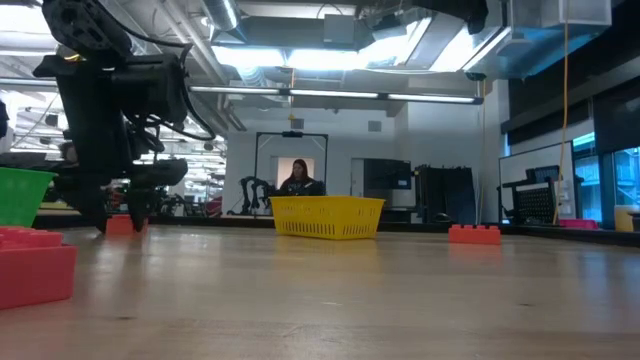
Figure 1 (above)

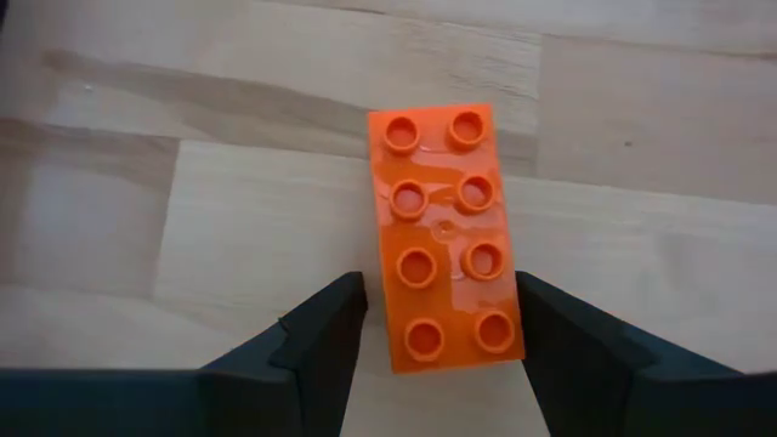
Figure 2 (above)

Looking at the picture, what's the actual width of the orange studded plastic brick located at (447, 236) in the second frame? 3.1 cm.
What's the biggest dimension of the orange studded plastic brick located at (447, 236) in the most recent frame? 6.2 cm.
